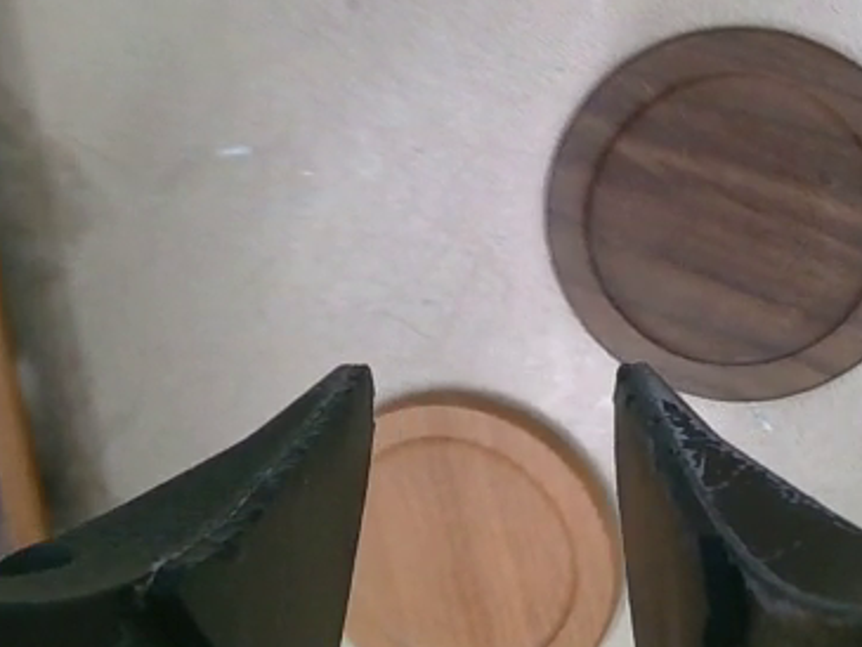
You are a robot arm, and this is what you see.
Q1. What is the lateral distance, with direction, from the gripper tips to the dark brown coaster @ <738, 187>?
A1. Looks like 5.4 cm right.

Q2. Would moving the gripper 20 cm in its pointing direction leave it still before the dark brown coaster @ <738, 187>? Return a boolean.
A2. False

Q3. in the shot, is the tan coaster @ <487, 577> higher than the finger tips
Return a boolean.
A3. False.

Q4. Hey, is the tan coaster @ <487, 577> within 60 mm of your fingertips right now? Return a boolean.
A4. False

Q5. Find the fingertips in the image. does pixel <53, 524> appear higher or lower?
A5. Pixel <53, 524> is lower in the image.

